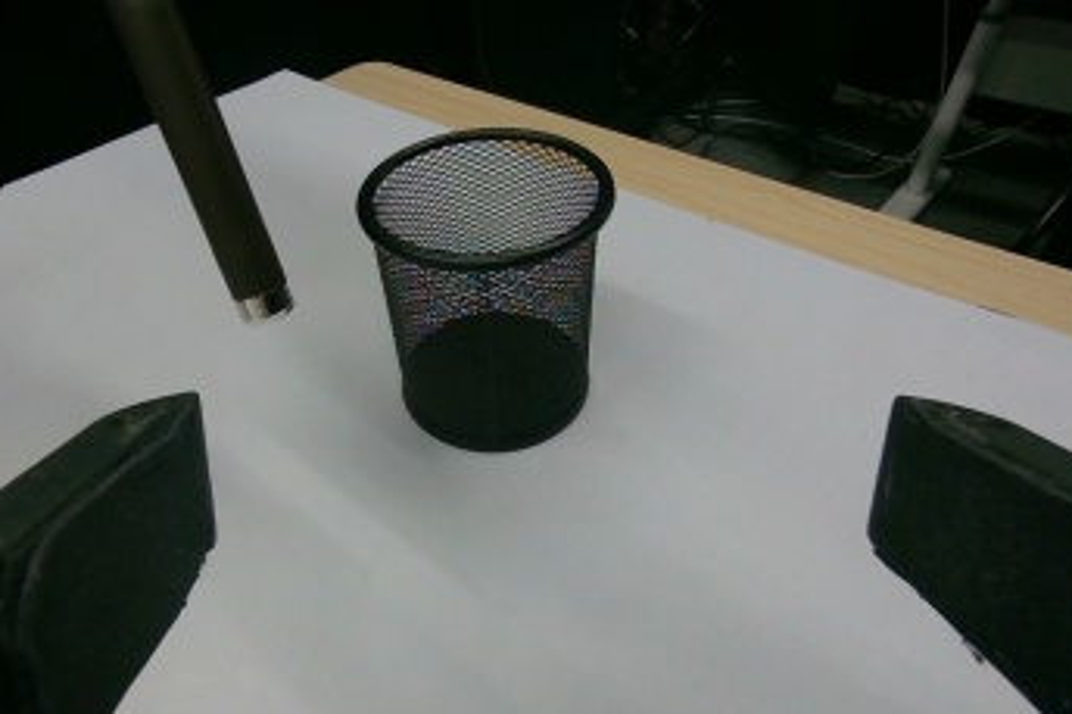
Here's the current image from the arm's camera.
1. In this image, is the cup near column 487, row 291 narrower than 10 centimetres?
Yes
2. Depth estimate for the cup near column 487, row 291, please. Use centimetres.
21.9
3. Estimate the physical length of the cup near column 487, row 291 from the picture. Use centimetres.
12.7
